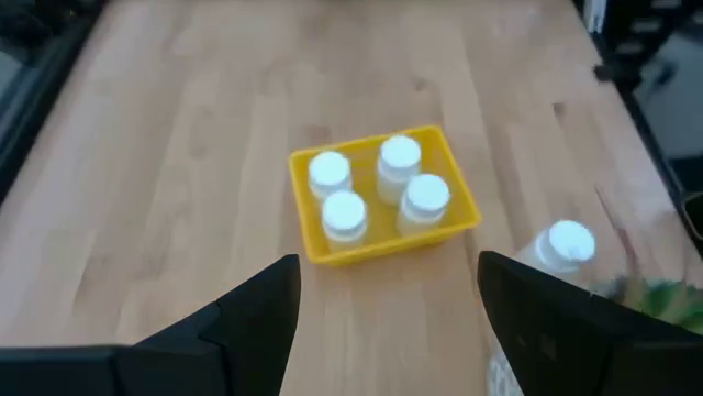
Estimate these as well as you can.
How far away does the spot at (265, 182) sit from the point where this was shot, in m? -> 0.393 m
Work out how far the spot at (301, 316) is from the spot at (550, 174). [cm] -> 31.2 cm
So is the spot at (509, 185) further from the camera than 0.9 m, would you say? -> no
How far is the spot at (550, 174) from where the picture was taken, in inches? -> 15.8 in
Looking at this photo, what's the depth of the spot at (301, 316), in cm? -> 32.5 cm
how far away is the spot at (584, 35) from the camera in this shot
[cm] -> 51.6 cm
